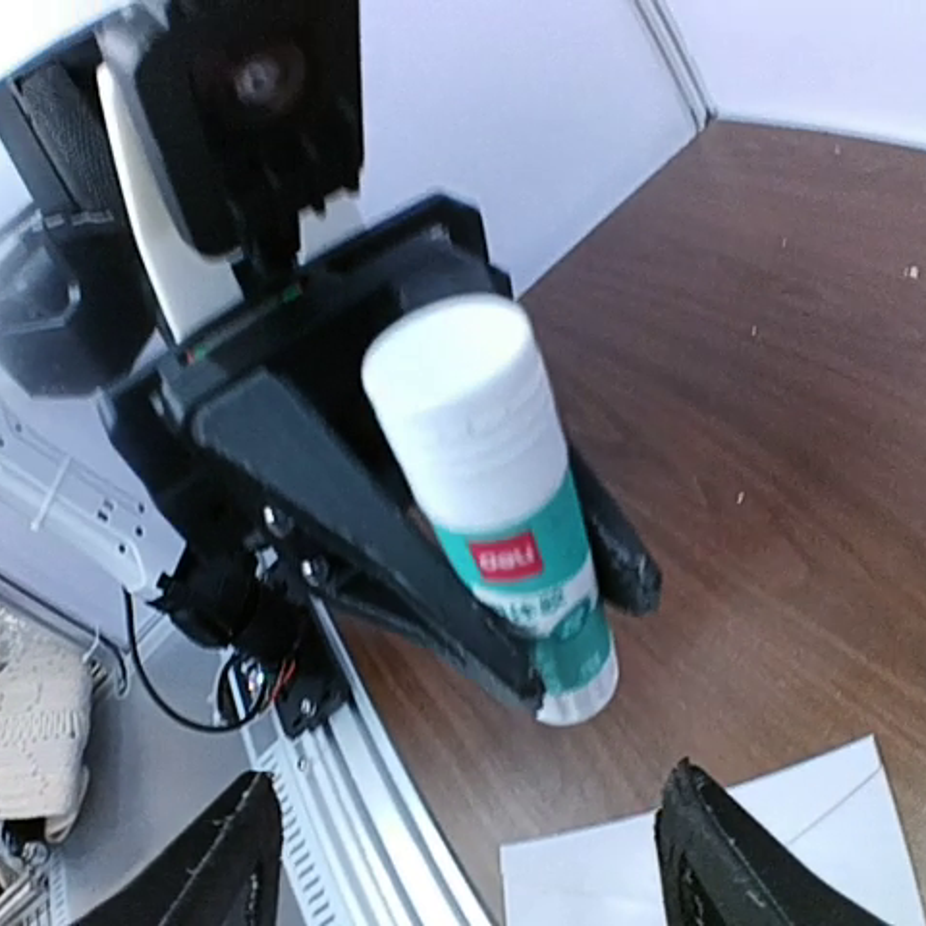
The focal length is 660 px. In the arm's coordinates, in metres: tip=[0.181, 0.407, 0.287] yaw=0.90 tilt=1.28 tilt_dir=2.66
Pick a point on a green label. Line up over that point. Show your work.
Green label: pixel (525, 570)
Going straight down, the gripper lands at: (766, 899)
Gap right in the picture ≈ 0.020 m (measured parallel to the ground, though from here the point appears left of the landing spot)
Gap up in the picture ≈ 0.031 m
Picture right, in the arm's axes = (cos(yaw), sin(yaw)) = (cos(0.90), sin(0.90)) = (0.622, 0.783)
Picture up, in the arm's axes = (-sin(yaw), cos(yaw)) = (-0.783, 0.622)
Move = gap right × picture right + gap up × picture up = 0.020 × (0.622, 0.783) + 0.031 × (-0.783, 0.622) = (-0.012, 0.035) m
New position = tip + move = (0.181, 0.407) + (-0.012, 0.035) = (0.169, 0.442) m
Distance to move = √((-0.012)² + 0.035²) = 0.037 m
Lined up to begin with (within 0.02 m)? 0.037 ≥ 0.02, so no
